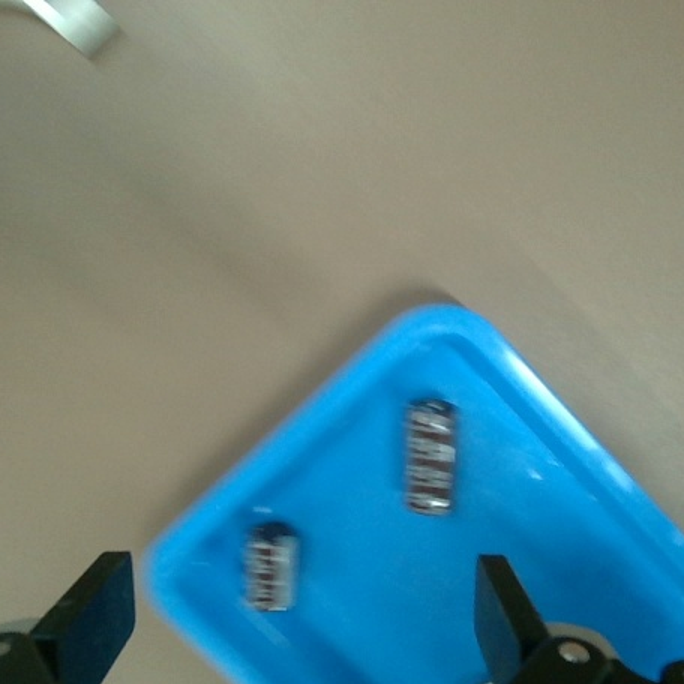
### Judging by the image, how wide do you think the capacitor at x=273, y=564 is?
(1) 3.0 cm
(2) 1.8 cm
1

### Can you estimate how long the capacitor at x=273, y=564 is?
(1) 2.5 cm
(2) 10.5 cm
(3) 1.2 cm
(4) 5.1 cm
4

